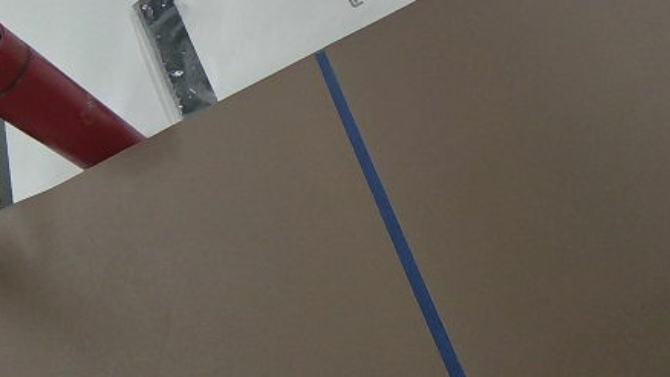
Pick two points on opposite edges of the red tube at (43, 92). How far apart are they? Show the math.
True size ≈ 5.9 cm
Endpoints: (17, 127), (59, 71)
Apparent size = √((59 − 17)² + (127 − 71)²) = 70 px
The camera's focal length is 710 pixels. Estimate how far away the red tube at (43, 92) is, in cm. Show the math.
Depth = focal length × true size / apparent size = 710 × 5.9 / 70 = 59.8 cm
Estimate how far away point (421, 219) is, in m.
0.540
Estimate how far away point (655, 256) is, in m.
0.484
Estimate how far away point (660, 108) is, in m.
0.531
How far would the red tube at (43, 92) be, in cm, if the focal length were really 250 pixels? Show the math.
Depth = focal length × true size / apparent size = 250 × 5.9 / 70 = 21.1 cm
